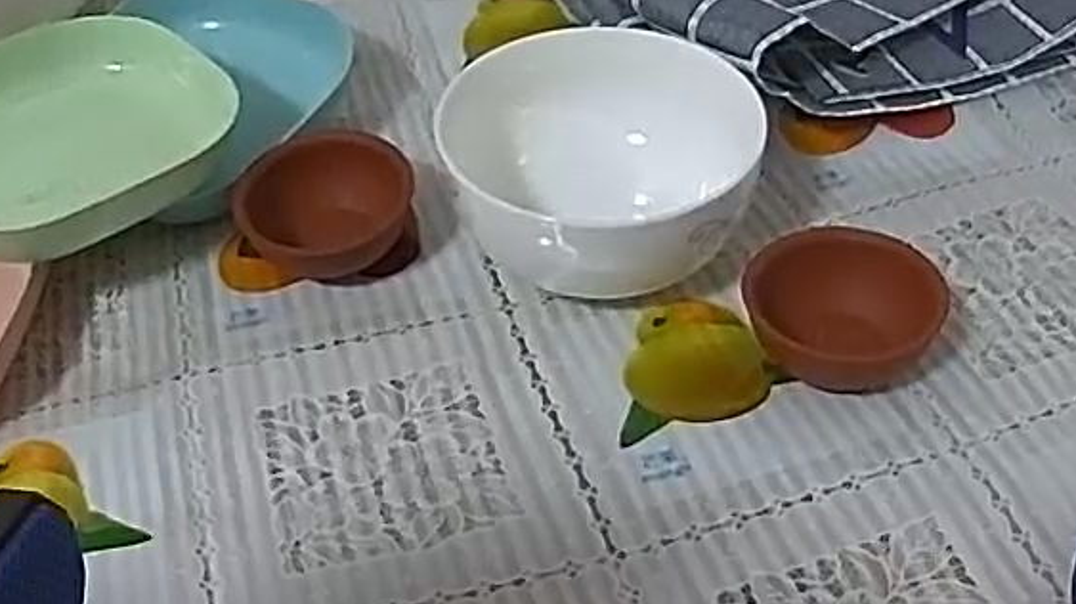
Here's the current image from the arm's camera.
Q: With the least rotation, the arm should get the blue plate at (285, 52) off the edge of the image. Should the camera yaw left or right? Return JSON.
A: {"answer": "right"}
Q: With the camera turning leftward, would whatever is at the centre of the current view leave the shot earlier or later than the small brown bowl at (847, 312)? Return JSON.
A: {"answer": "later"}
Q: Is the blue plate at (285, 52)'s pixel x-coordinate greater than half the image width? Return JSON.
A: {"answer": "no"}
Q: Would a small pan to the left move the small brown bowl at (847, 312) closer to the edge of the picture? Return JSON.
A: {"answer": "yes"}
